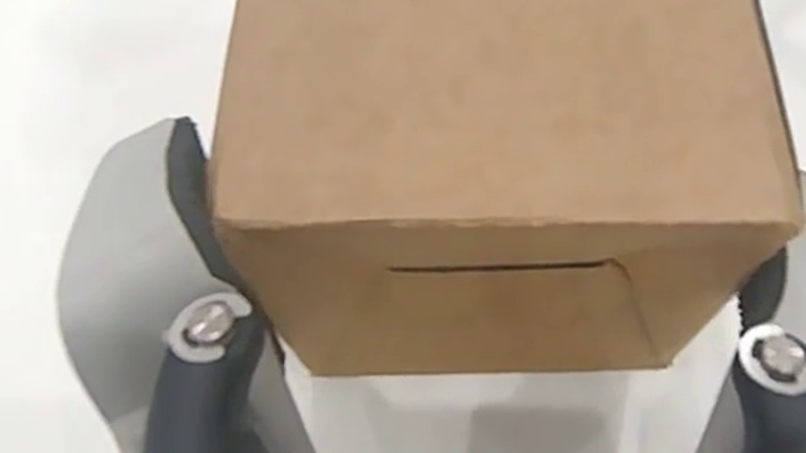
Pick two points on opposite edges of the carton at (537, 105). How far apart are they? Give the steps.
True size ≈ 7.6 cm
Edge pixels: (219, 105), (782, 105)
Size in pixels = 782 − 219 = 563 px
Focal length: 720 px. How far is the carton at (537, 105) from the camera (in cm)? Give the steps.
Distance from the camera = focal length × true size ÷ size in pixels = 720 × 7.6 ÷ 563 = 9.7 cm
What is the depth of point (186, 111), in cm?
19.1
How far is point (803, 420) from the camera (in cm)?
7.8
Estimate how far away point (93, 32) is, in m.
0.203
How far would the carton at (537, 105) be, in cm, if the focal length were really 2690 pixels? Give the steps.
Distance from the camera = focal length × true size ÷ size in pixels = 2690 × 7.6 ÷ 563 = 36.3 cm
